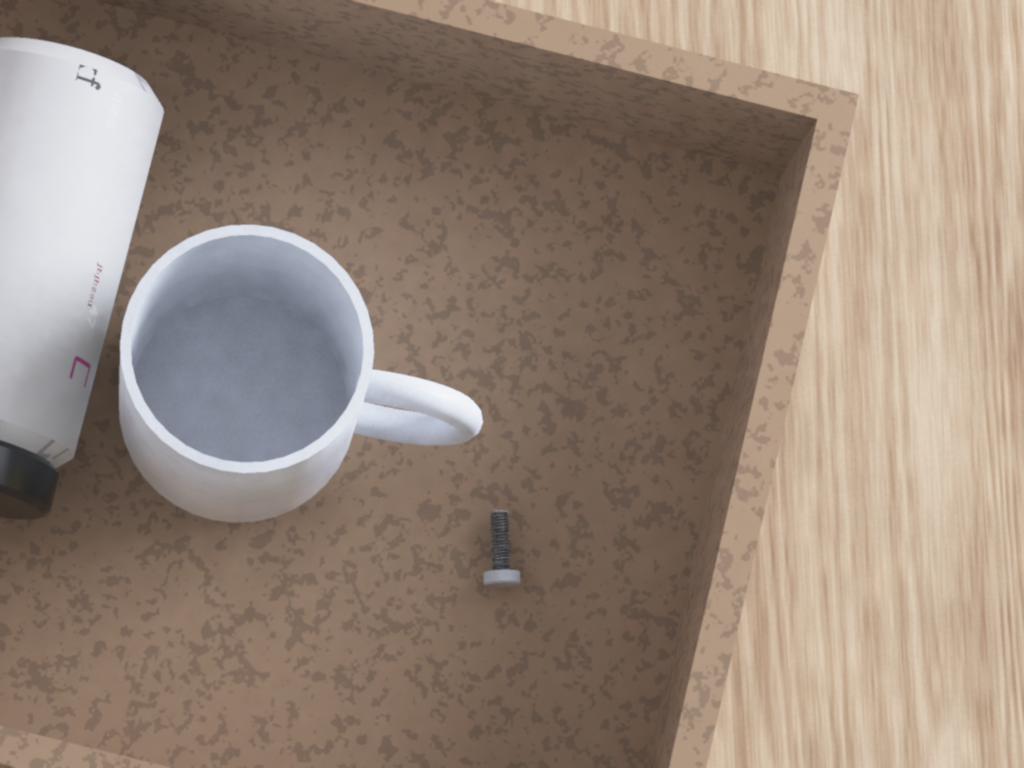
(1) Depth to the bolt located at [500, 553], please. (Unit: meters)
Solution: 1.4 m, roughly.
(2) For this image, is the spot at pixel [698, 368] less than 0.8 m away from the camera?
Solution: No
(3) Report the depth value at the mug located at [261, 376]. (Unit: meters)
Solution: Roughly 1.4 m from the viewpoint.
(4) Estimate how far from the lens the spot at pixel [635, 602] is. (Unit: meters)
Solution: I'd say 1.4 m.
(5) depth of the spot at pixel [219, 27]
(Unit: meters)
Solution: Roughly 1.4 m from the viewpoint.
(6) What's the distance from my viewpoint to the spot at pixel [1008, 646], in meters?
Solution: That's 1.4 m.
